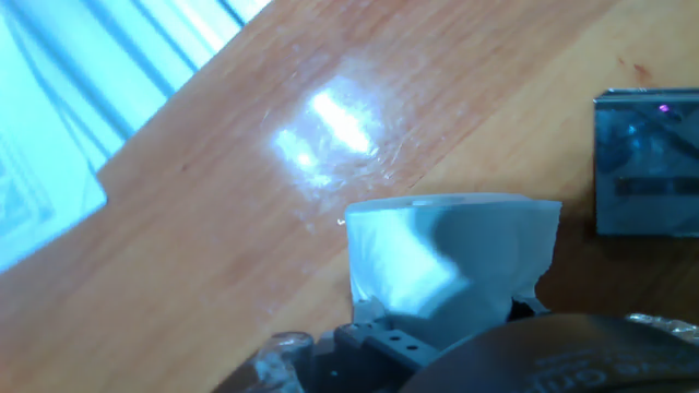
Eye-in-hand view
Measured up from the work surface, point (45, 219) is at 0 centimeters.
